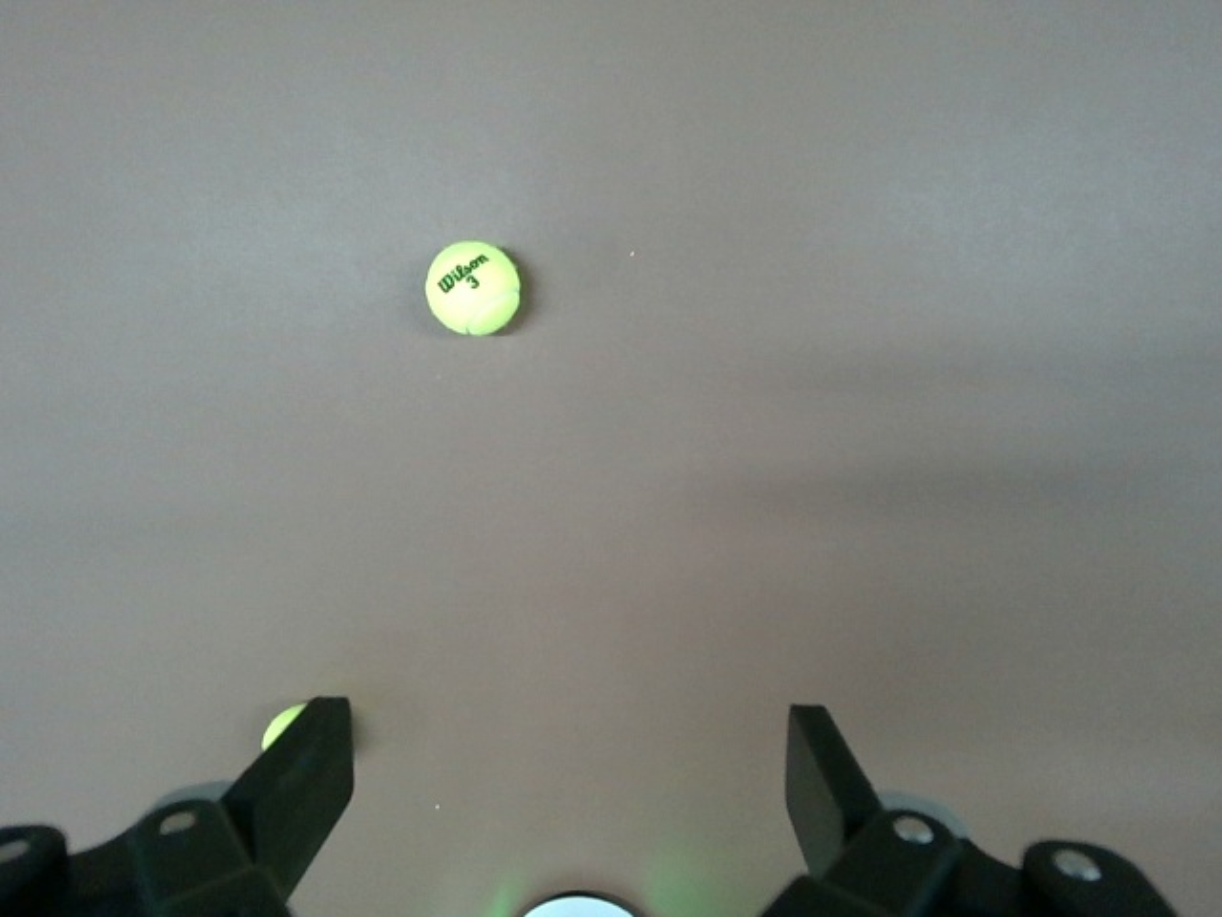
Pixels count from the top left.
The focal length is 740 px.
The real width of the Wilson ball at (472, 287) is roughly 6.6 cm.
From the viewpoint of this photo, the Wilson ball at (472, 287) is 52.1 cm away.
